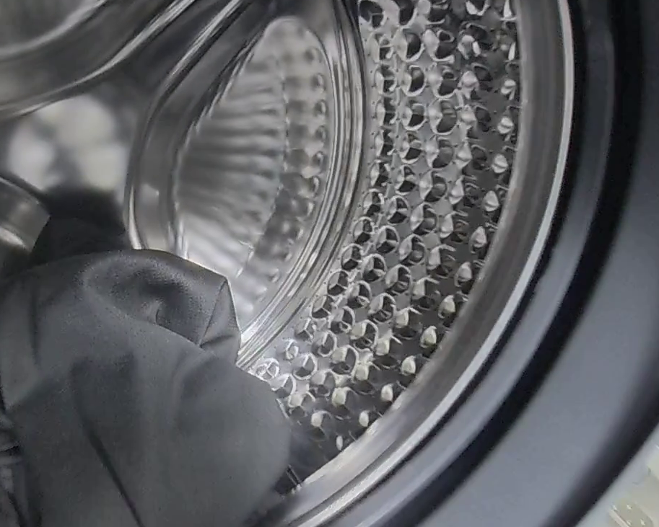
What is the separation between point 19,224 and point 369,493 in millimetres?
257

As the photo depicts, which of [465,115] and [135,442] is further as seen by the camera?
[465,115]

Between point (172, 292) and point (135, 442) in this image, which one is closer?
point (135, 442)

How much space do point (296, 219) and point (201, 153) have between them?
13.4 cm

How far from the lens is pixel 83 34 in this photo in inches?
7.43

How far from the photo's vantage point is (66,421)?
10.3 cm

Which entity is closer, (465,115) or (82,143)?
(82,143)

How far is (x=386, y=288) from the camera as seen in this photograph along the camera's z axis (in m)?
0.330

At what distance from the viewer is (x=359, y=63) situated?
13.21 inches

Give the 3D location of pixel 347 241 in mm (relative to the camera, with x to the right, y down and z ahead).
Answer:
(17, -21, 374)

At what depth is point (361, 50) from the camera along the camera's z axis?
327mm

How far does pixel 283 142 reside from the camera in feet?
1.147

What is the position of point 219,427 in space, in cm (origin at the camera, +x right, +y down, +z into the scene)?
(-3.9, 6.1, 12.8)

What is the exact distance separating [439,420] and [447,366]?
0.026 metres

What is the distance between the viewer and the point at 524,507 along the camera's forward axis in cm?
13.0

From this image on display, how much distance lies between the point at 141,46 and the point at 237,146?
110 mm

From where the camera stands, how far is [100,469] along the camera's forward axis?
0.098 meters
